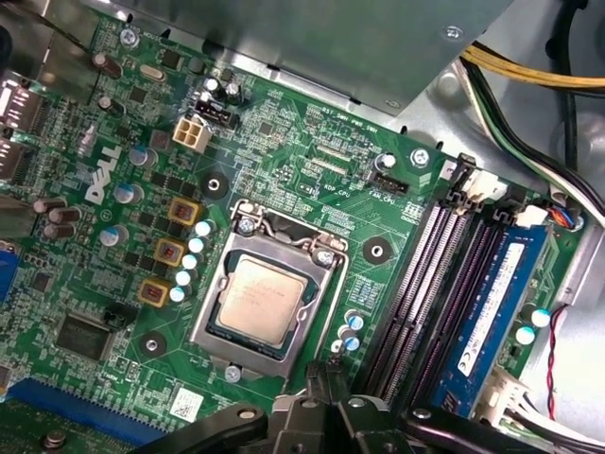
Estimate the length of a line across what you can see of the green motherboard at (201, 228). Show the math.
Physical size ≈ 15.9 cm
Edge pixels: (125, 415), (262, 79)
Apparent size = sqrt((262 - 125)^2 + (415 - 79)^2) = 363 px
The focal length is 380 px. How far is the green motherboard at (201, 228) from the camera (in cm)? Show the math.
Depth = focal length * physical size / apparent size = 380 * 15.9 / 363 = 16.6 cm
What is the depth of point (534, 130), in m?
0.169
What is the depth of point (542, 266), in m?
0.161
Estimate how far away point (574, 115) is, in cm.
16.5
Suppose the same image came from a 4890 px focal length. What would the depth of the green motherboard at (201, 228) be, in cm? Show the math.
Depth = focal length * physical size / apparent size = 4890 * 15.9 / 363 = 214.2 cm
